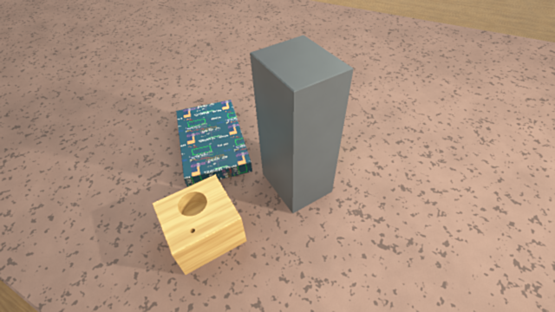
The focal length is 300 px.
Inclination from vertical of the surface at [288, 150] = 0°
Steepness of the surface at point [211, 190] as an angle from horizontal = 0°
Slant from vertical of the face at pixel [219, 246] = 0°
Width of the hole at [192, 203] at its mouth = 28 millimeters
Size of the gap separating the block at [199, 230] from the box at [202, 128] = 28 millimeters
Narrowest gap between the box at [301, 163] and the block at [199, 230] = 56 millimeters
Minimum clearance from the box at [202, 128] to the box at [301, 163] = 13 millimeters
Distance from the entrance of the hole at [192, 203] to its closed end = 18 millimeters
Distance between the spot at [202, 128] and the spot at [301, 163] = 178 millimeters
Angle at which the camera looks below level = 48°
